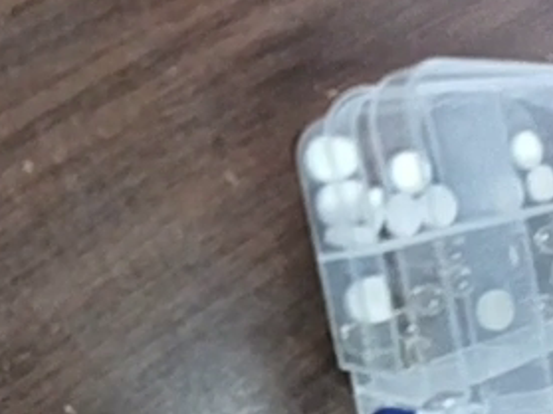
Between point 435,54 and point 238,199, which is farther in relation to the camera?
point 435,54

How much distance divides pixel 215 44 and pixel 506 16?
0.244 ft

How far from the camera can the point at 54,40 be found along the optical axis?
0.340 feet

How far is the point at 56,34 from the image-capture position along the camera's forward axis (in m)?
0.10

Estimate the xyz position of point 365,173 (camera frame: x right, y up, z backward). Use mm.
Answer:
(14, 5, -105)

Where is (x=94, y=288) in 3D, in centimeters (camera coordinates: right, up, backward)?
(-2.8, -1.3, -10.1)

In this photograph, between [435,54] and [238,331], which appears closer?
[238,331]

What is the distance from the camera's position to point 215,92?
0.11 metres

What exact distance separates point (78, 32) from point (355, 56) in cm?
5.3

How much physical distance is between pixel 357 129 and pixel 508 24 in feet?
0.22

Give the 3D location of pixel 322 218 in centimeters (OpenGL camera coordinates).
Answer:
(0.8, -0.2, -11.3)

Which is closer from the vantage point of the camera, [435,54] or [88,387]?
[88,387]

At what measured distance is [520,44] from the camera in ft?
0.48

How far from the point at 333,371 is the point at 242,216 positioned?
32 mm

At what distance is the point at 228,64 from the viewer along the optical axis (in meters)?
0.12

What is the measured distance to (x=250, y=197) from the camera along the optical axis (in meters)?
0.11

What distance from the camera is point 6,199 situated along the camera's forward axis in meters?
0.10

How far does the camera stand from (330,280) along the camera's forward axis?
0.372ft

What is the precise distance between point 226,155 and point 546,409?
2.93 inches

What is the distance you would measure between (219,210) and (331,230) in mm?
19

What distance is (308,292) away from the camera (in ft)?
0.38
